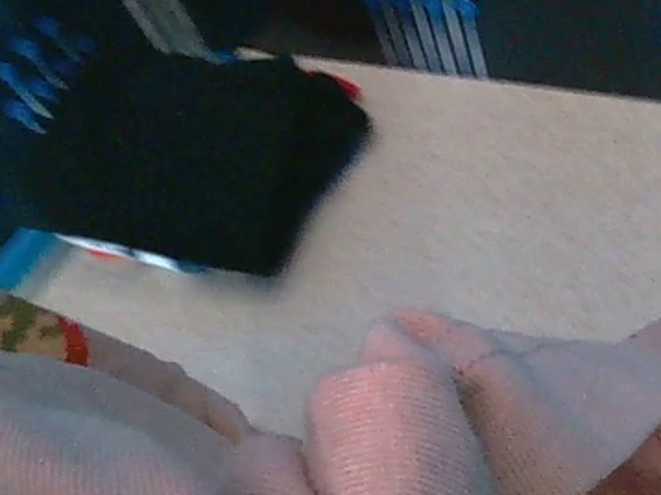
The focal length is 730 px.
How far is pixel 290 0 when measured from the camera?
826mm

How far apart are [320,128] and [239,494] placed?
647 millimetres

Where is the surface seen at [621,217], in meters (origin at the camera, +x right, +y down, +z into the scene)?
(0.240, -0.026, 0.574)

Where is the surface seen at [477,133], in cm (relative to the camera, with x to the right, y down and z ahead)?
(14.3, -11.0, 69.9)

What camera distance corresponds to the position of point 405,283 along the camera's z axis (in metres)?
0.619

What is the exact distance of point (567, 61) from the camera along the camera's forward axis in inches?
26.18

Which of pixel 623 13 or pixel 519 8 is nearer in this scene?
pixel 623 13

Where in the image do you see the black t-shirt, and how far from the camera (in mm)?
(187, 156), 696 mm

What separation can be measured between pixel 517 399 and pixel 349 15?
2.479 ft

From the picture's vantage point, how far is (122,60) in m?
0.794

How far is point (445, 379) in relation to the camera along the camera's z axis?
0.072m

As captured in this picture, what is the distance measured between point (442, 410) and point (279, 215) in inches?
23.37

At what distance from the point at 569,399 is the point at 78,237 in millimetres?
668

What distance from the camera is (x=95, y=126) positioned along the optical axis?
2.423 feet

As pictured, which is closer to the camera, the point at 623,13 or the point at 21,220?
the point at 623,13

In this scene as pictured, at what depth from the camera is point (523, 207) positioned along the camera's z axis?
0.620 m

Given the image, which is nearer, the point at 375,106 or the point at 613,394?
the point at 613,394

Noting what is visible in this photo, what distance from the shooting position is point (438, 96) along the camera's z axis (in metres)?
0.753
